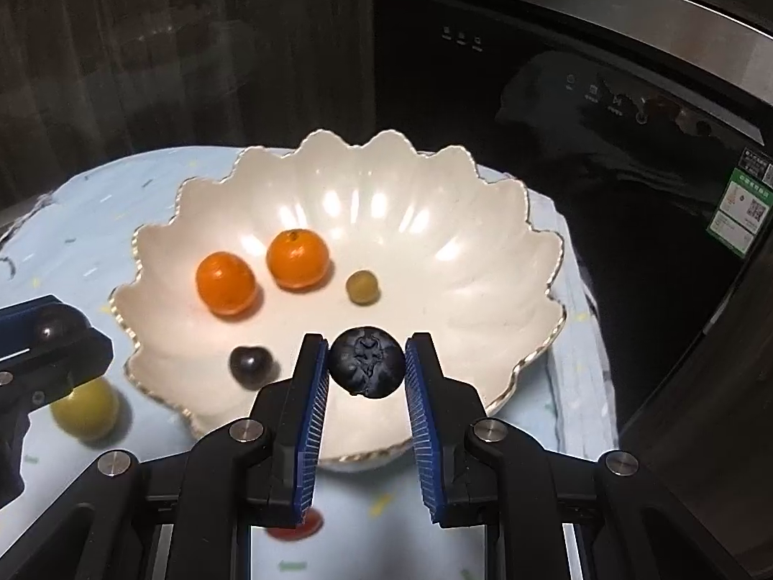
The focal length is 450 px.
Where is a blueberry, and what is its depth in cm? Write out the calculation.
Pixel: (367, 361)
Opposite edges: (361, 396), (372, 327)
Apparent size = sqrt((372 - 361)^2 + (396 - 327)^2) = 70 px
True size ≈ 1.9 cm
Depth = focal length * true size / apparent size = 450 * 1.9 / 70 = 12.2 cm
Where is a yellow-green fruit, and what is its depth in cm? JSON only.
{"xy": [88, 408], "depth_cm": 21.1}
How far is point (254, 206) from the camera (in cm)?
36.2
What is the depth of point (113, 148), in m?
0.57
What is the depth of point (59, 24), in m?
0.43
